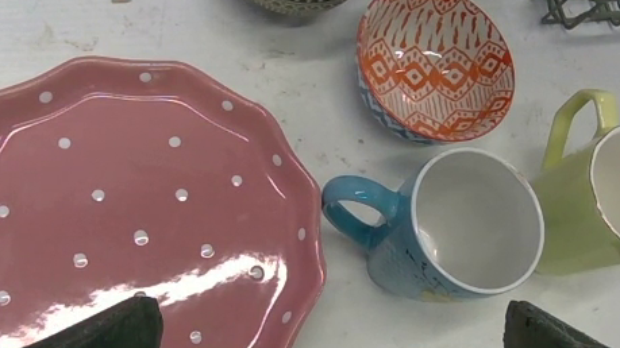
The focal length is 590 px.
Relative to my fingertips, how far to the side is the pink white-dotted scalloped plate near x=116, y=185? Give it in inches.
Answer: 4.7 in left.
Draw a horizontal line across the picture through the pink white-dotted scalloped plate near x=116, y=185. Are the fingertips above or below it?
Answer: Below.
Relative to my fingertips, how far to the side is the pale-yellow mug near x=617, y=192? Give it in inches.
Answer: 7.0 in right.
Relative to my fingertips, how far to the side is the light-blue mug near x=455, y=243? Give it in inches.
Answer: 2.9 in right.
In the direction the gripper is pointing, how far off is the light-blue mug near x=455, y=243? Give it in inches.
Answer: 6.5 in.
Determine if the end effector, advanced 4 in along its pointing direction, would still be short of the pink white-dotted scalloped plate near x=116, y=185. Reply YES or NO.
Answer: YES.
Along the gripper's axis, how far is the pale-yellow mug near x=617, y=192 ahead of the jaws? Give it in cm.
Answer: 18.6 cm.
